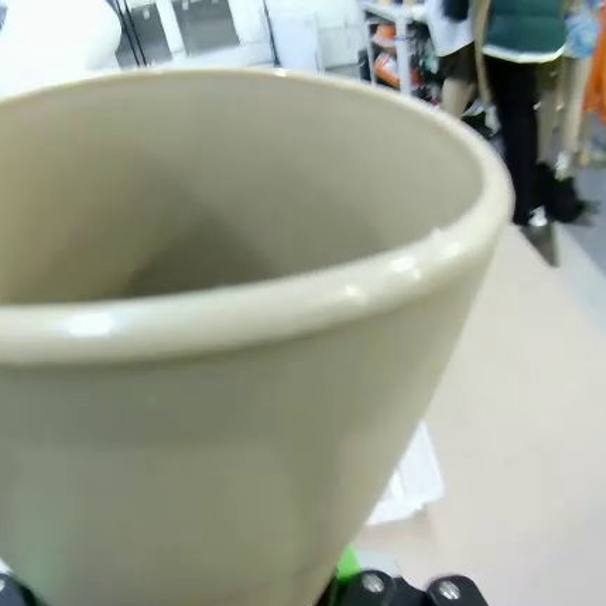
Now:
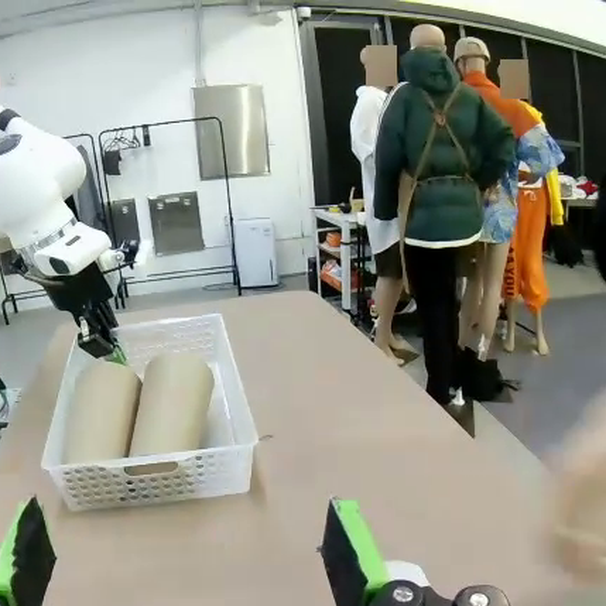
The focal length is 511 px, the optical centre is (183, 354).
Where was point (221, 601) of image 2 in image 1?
out of view
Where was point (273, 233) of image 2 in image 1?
[315, 24]
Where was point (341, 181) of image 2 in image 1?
out of view
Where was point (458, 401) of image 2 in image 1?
[537, 221]
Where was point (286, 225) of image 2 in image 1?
[328, 14]
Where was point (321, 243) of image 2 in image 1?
[372, 36]
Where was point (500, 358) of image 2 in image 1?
[576, 174]
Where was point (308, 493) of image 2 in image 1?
[477, 508]
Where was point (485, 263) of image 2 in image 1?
[565, 78]
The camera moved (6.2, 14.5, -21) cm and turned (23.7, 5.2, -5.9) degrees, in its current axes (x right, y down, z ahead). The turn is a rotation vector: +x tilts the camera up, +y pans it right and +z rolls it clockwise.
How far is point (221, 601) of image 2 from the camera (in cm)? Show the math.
Match in image 1: out of view, so can't triangulate
Estimated depth ~ 39.0 cm
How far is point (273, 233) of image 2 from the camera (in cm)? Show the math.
Match in image 1: (315, 24)
Lens distortion: too large to triangulate
Estimated depth ~ 397.4 cm
